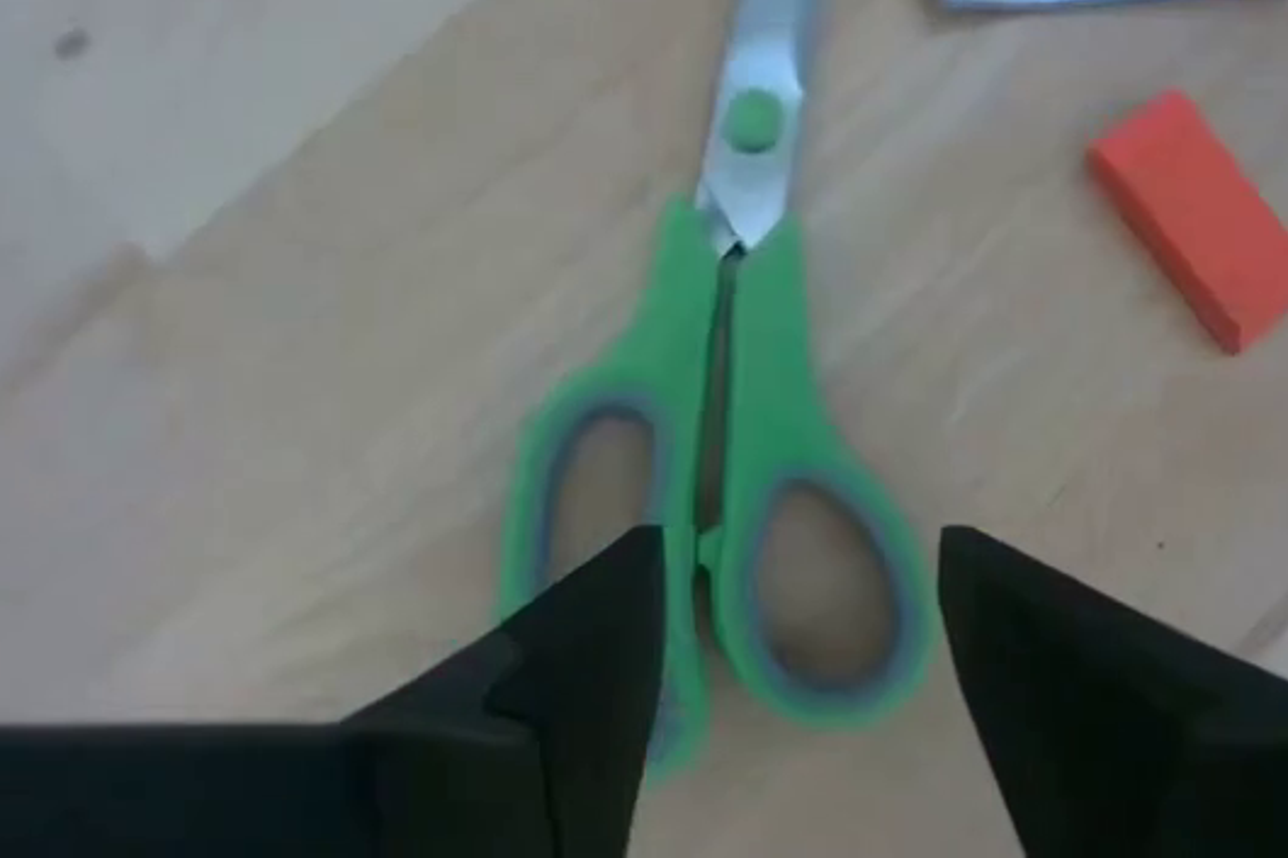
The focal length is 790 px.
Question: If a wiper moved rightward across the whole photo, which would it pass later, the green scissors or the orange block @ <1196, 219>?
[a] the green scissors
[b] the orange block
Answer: b

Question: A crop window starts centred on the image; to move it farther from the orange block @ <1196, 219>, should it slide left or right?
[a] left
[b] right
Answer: a

